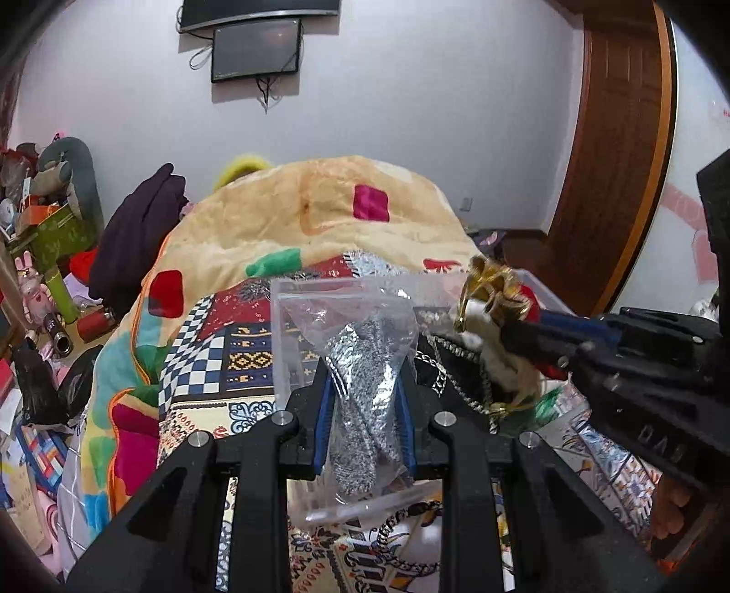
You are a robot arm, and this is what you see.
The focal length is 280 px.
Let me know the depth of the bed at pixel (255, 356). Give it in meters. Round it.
It's roughly 0.24 m from the lens.
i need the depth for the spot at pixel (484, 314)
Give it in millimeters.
About 128 mm from the camera.
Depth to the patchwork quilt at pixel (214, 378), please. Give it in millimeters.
It's roughly 204 mm from the lens.
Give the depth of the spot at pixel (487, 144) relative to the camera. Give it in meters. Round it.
Roughly 1.41 m.
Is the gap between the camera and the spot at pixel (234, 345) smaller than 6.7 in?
No
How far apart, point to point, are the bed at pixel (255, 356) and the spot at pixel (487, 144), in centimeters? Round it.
I get 173 cm.
